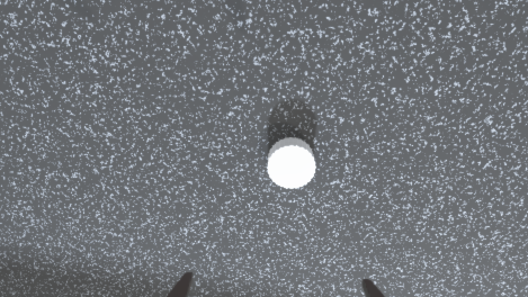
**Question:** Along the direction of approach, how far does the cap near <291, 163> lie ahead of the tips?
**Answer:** The forward offset of the cap near <291, 163> from the gripper's fingertips along the approach axis is 10.5 cm.

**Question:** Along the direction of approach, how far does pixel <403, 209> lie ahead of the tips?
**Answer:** The forward offset of pixel <403, 209> from the gripper's fingertips along the approach axis is 11.8 cm.

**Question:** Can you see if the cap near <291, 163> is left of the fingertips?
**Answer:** no

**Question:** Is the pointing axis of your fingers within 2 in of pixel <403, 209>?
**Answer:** no

